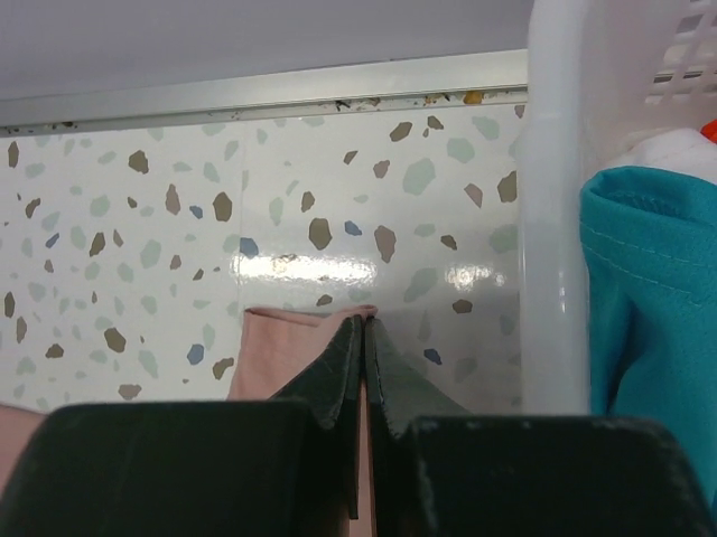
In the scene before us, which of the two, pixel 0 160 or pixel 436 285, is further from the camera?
pixel 0 160

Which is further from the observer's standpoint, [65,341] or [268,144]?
[65,341]

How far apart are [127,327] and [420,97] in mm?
250

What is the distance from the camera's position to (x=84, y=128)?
322mm

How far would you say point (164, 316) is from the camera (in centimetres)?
29.9

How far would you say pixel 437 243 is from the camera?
9.46 inches

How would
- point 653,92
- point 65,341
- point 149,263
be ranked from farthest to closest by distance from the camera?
point 65,341 → point 149,263 → point 653,92

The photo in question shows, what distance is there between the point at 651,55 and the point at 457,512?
17.6 cm

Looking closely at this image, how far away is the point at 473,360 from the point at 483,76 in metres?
0.15

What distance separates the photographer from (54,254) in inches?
13.05

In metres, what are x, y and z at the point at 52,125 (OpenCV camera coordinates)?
(-0.240, -0.114, 0.331)

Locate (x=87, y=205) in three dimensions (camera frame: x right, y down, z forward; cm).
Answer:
(-20.5, -5.2, 32.0)

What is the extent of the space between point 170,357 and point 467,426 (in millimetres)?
304

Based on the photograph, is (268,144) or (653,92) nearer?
(653,92)

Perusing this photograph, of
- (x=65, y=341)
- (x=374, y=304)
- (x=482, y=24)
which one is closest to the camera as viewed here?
(x=482, y=24)

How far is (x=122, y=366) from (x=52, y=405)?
0.261 feet

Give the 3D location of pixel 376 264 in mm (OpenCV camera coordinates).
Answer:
(5, -6, 251)

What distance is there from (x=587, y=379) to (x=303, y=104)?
0.22 metres

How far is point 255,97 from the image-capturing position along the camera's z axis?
0.895 feet

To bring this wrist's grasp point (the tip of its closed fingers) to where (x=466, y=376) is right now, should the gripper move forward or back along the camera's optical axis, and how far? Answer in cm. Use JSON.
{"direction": "forward", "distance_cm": 8.7}

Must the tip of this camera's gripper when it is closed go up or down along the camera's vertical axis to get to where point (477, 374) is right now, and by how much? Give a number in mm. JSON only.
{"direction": "down", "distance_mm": 35}

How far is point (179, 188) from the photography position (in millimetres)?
294

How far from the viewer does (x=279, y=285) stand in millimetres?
271

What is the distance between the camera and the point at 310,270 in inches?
10.41

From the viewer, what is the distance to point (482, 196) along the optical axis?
232 mm

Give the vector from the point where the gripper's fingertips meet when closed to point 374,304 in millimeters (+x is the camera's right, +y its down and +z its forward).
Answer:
(6, -1, 103)

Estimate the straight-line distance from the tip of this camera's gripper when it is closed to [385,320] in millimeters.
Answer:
102
